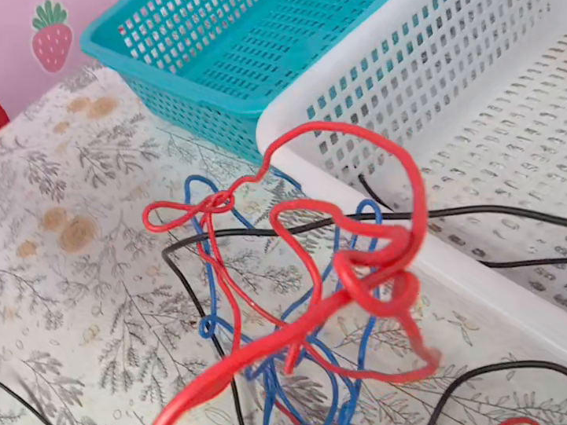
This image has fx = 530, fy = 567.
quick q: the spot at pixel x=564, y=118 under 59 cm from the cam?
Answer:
Yes.
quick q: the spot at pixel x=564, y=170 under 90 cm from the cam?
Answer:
Yes.
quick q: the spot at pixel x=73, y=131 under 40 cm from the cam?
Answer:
No.
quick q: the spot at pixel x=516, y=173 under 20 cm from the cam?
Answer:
No.
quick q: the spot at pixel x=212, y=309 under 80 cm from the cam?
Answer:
Yes.
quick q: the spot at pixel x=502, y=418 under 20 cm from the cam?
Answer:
No.
